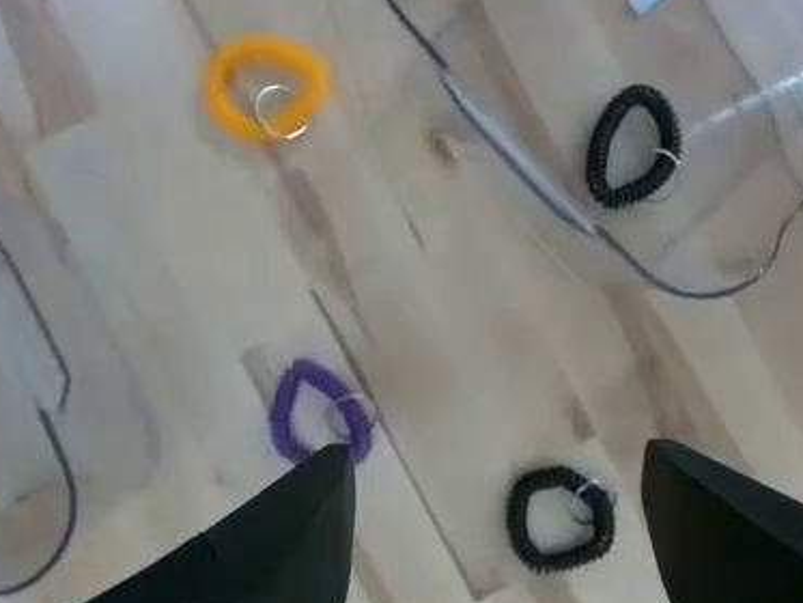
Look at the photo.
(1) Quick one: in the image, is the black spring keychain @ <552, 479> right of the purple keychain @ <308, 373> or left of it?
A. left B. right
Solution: B. right
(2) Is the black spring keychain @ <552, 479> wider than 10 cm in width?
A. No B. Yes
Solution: A. No
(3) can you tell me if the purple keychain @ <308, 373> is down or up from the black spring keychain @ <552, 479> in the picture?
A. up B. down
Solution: A. up
